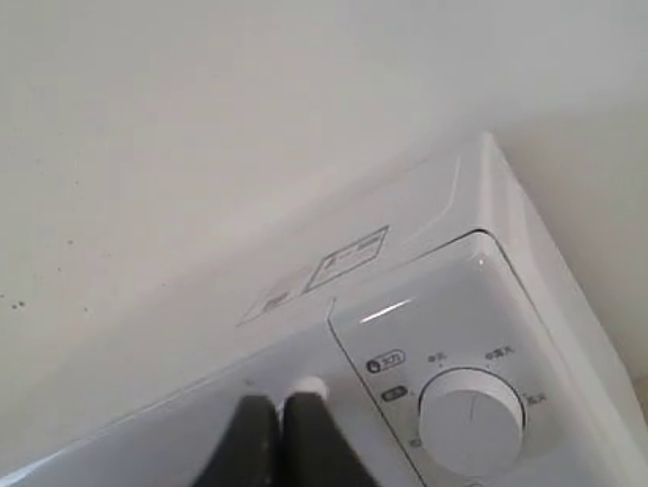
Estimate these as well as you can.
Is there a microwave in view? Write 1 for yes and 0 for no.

1

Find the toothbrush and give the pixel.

Not found.

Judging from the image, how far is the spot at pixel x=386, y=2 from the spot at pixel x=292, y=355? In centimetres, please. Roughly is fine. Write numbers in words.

Thirty-five centimetres.

